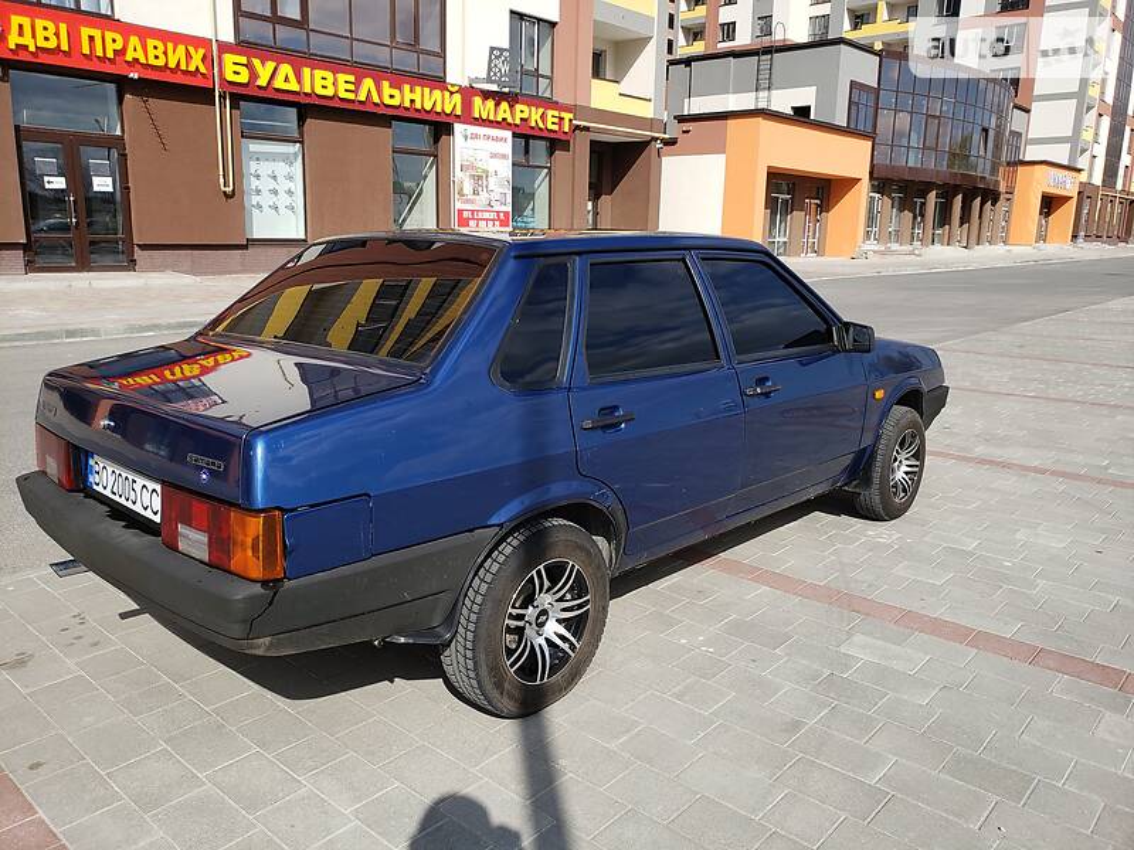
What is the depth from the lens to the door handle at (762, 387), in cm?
299.1
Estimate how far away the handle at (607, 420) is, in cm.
239.3
